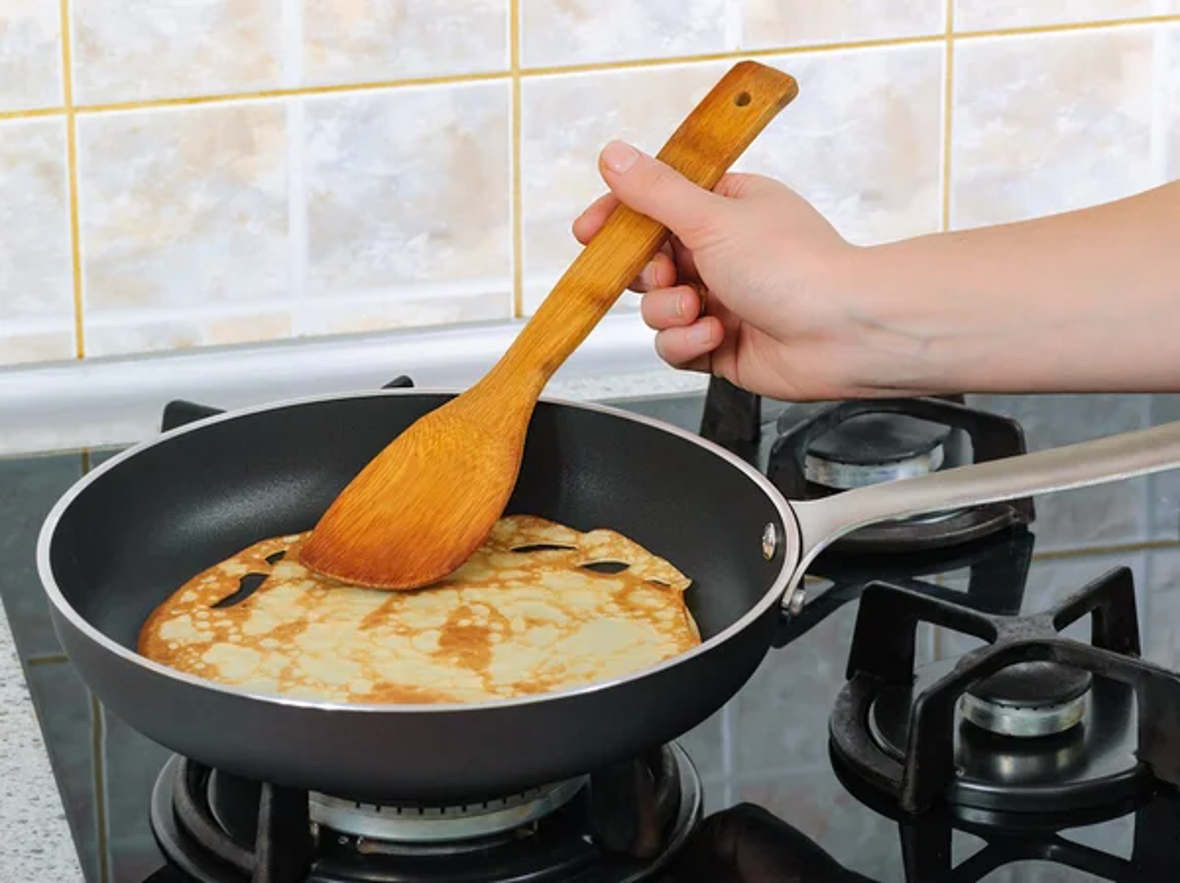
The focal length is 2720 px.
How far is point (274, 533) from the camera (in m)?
1.106
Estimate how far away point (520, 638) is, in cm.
99.7
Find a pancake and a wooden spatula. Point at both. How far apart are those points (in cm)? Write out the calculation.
Pancake: at (437, 626), depth ≈ 100.6 cm
Wooden spatula: at (494, 415), depth ≈ 104.9 cm
Difference in the image plane ≈ 8.1 cm
Depth difference = 104.9 − 100.6 = 4.3 cm
Straight-line distance = √(difference in the image plane² + depth difference²) = √(8.1² + 4.3²) = 9.2 cm
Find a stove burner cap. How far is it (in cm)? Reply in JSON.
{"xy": [441, 817], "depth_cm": 91.0}
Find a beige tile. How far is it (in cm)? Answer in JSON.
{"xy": [805, 148], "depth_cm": 127.5}
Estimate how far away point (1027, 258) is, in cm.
99.3
